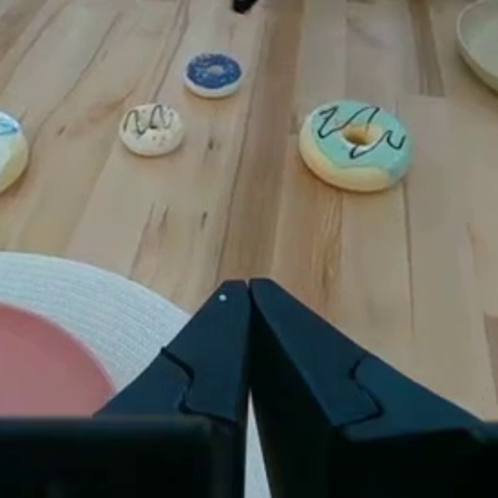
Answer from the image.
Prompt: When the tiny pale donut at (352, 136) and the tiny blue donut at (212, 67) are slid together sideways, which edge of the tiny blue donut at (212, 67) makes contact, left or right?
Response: right

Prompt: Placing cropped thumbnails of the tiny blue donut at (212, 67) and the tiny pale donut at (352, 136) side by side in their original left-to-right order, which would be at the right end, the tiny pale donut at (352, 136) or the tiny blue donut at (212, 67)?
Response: the tiny pale donut

